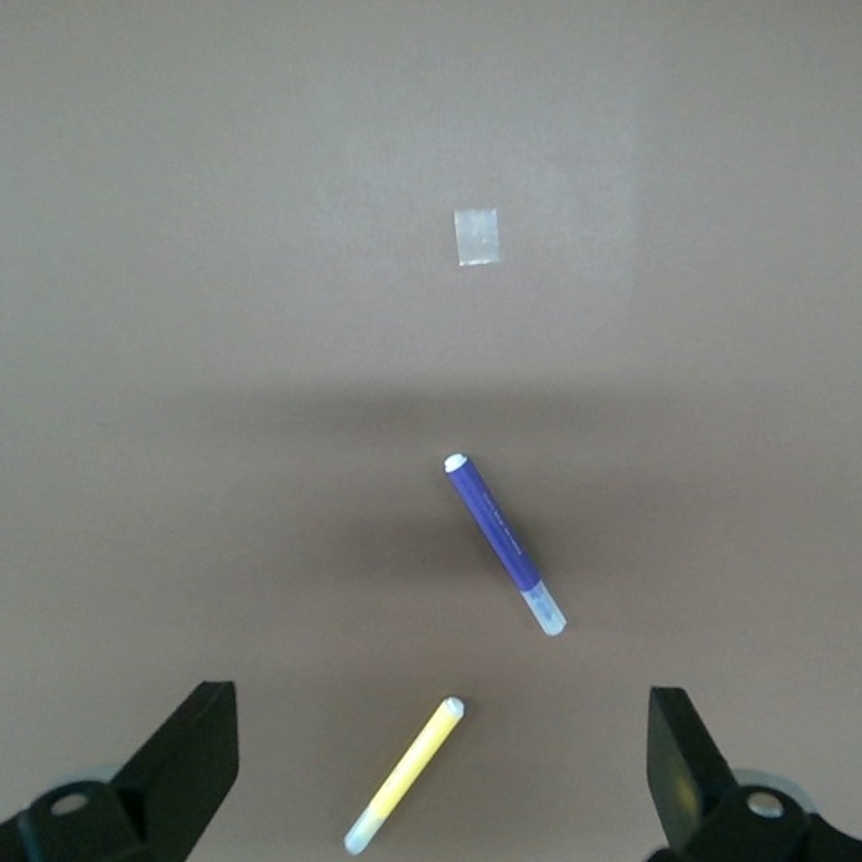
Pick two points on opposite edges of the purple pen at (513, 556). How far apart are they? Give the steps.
True size: about 13.6 cm
Endpoints: (451, 455), (559, 631)
Size in the image = sqrt((559 - 451)^2 + (631 - 455)^2) = 206 px
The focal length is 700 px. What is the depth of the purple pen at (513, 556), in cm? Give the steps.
Depth = focal length * true size / size in the image = 700 * 13.6 / 206 = 46.2 cm
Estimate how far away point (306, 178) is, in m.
0.391
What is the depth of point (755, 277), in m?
0.410
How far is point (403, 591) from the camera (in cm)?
44.7
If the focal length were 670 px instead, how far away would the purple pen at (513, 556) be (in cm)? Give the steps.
Depth = focal length * true size / size in the image = 670 * 13.6 / 206 = 44.2 cm
